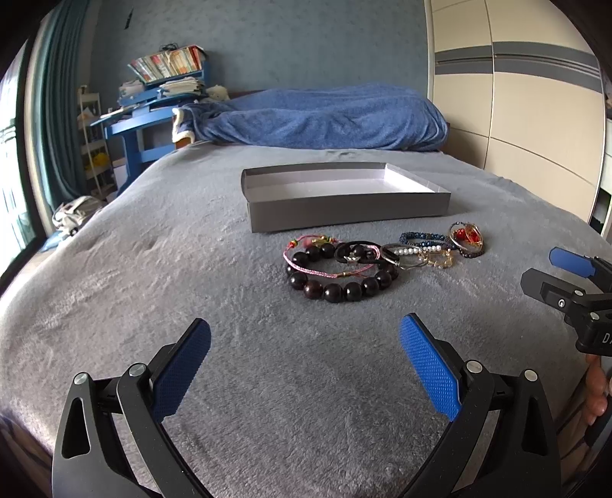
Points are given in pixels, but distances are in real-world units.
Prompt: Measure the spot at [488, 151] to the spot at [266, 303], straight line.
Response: 1778 mm.

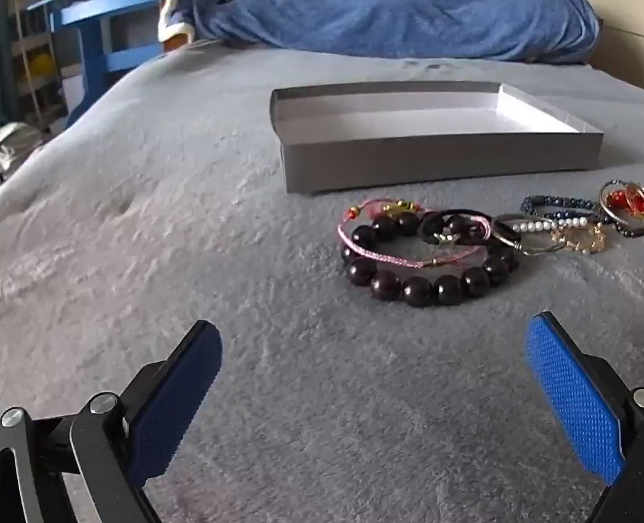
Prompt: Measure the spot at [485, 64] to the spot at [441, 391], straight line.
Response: 900 mm.

